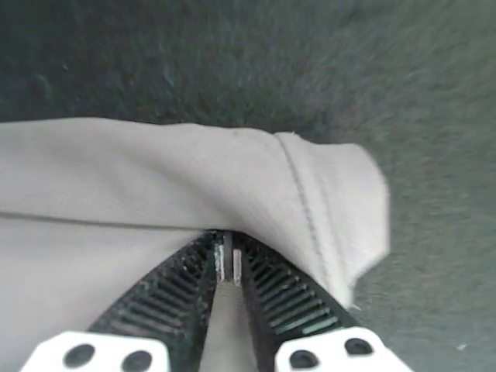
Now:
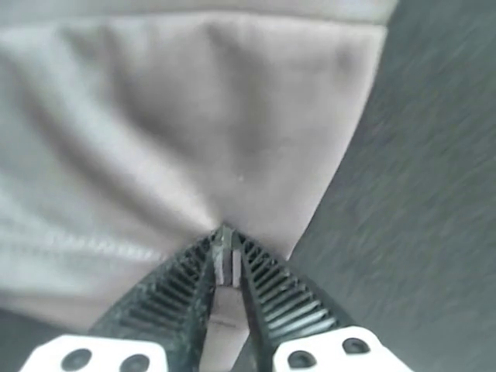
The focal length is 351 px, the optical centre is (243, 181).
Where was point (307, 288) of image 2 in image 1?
on the gripper
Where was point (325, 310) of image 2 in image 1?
on the gripper
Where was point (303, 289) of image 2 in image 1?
on the gripper
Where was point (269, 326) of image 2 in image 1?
moved
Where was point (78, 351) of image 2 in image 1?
on the gripper
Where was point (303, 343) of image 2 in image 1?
on the gripper
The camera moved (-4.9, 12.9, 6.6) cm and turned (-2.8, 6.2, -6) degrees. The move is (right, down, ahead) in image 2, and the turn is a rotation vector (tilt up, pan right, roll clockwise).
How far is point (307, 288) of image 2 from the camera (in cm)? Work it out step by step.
Same point in image 1: it moves with the camera, so can't triangulate
Depth: about 9.7 cm
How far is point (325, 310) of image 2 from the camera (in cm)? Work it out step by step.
Same point in image 1: it moves with the camera, so can't triangulate
Depth: about 8.9 cm
